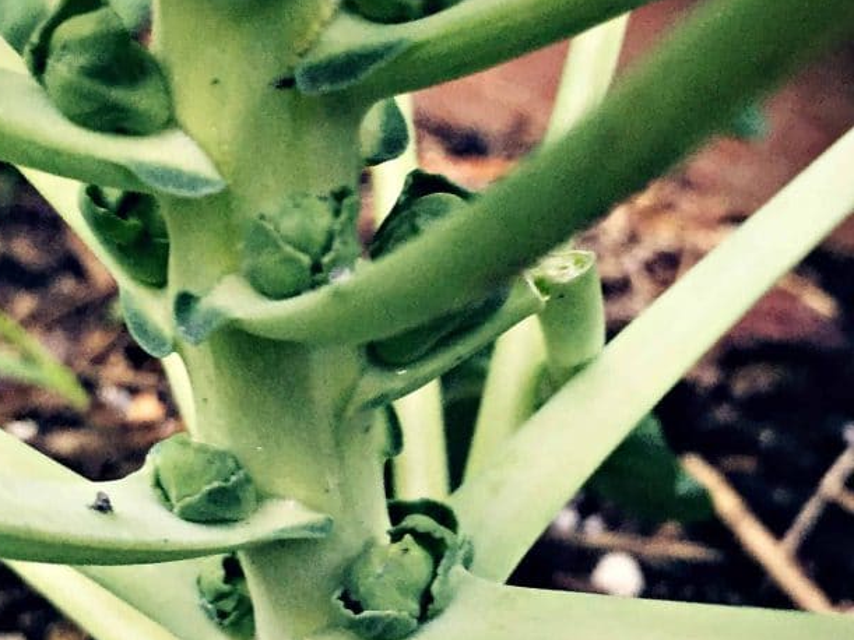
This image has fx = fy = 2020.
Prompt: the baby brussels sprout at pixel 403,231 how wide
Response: 20mm.

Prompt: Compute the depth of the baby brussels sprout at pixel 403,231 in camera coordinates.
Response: 294mm.

